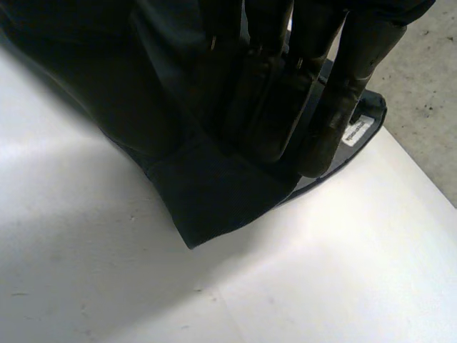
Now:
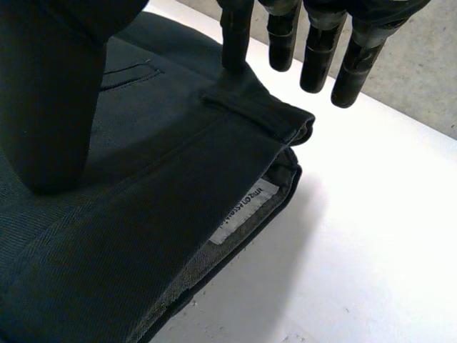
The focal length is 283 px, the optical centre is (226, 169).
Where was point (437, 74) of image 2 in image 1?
out of view
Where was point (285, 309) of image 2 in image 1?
[212, 268]
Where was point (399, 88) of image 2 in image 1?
[437, 155]
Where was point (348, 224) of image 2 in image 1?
[316, 235]
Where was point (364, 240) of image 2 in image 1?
[324, 256]
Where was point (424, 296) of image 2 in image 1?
[356, 329]
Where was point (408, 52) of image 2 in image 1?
out of view
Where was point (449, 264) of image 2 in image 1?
[398, 319]
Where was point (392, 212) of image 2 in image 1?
[366, 249]
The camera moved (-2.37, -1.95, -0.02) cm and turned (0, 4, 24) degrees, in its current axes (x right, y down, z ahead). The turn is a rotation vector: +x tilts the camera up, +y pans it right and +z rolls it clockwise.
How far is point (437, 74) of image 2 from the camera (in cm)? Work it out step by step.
Match in image 1: out of view, so can't triangulate
Depth by eye ≈ 49.3 cm
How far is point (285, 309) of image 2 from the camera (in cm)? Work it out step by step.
Match in image 1: (212, 268)
Lens distortion: small
Without the rotation = (212, 268) rotated by (0, -4, -24) degrees = (234, 269)
Parallax in x = 234 − 285 = -51 px
Pixels from centre = 234 − 226 = 8 px
Depth = (focal length × move right − pixels from centre × move ahead) / parallax = (283 × (-2.37) − 8 × (-0.02)) / (-51) = (-670.71 − (-0.16)) / (-51) = -670.55 / (-51) = 13.1 cm
